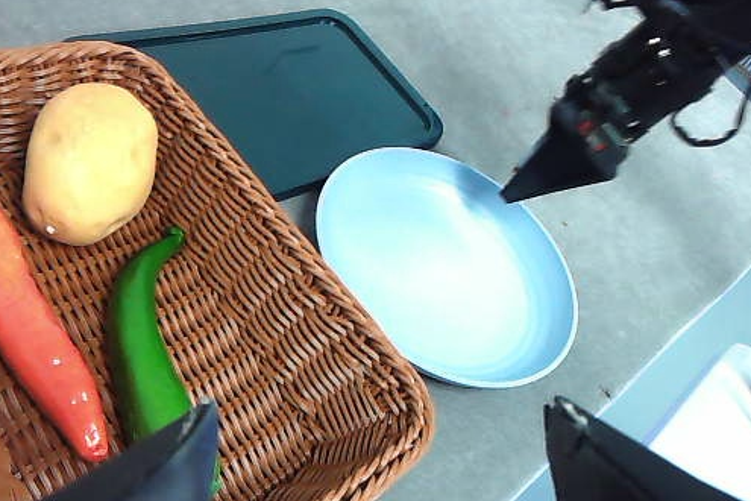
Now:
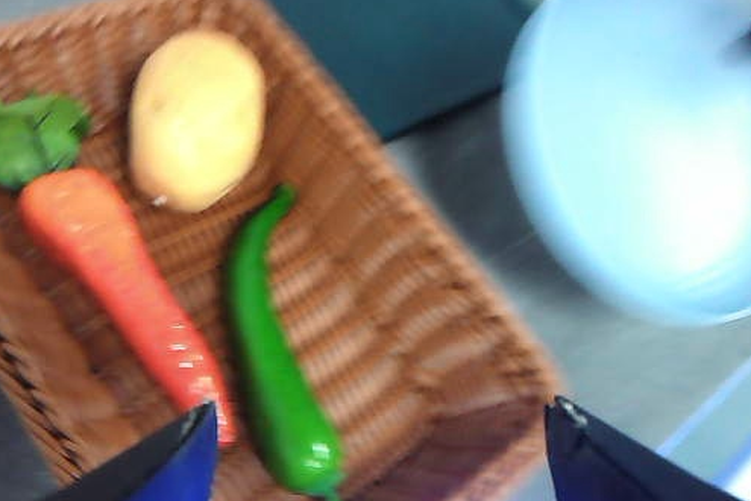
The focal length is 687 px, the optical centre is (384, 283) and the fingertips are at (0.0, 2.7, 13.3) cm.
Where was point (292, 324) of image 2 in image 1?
[177, 354]
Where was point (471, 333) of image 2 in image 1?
[349, 356]
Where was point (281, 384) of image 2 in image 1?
[162, 406]
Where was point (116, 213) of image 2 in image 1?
[4, 236]
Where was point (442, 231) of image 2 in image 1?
[320, 265]
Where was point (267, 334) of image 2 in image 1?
[151, 358]
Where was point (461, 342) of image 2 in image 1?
[340, 366]
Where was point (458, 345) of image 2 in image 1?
[338, 370]
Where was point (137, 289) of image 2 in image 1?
[21, 306]
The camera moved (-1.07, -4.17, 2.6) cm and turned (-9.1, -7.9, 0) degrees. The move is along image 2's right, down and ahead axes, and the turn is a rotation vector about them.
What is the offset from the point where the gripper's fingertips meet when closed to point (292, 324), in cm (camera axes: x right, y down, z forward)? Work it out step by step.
In image 1: (177, 354)
Lens distortion: small
With the camera's turn undone = (177, 354) rotated by (9.1, 7.9, 0) degrees = (278, 244)
Disparity in y = 244 - 324 = -80 px
Pixels from centre = 244 - 283 = -39 px
Depth = (focal length × move down - pixels from centre × move ahead) / disparity = (687 × (-4.17) - (-39) × 2.6) / (-80) = (-2864.79 - (-101.4)) / (-80) = -2763.39 / (-80) = 34.5 cm
Right of the camera = (x - centre x) × depth / focal length = (292 - 384) × 34.5 / 687 = -4.6 cm
Down from the camera = (y - centre y) × depth / focal length = (324 - 283) × 34.5 / 687 = 2.1 cm
Offset = (right, down, depth) - fingertips = (-4.6, 2.1, 34.5) - (0.0, 2.7, 13.3) = (-4.6, -0.6, 21.2) cm
Between the fingers? no
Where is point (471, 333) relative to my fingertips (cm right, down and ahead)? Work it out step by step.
In image 1: (349, 356)
Lens distortion: small
With the camera's turn undone = (349, 356) rotated by (9.1, 7.9, 0) degrees = (444, 246)
Disparity in y = 246 - 333 = -87 px
Pixels from centre = 246 - 283 = -37 px
Depth = (focal length × move down - pixels from centre × move ahead) / disparity = (687 × (-4.17) - (-37) × 2.6) / (-87) = (-2864.79 - (-96.2)) / (-87) = -2768.59 / (-87) = 31.8 cm
Right of the camera = (x - centre x) × depth / focal length = (471 - 384) × 31.8 / 687 = 4.0 cm
Down from the camera = (y - centre y) × depth / focal length = (333 - 283) × 31.8 / 687 = 2.3 cm
Offset = (right, down, depth) - fingertips = (4.0, 2.3, 31.8) - (0.0, 2.7, 13.3) = (4.0, -0.4, 18.5) cm
Between the fingers? no
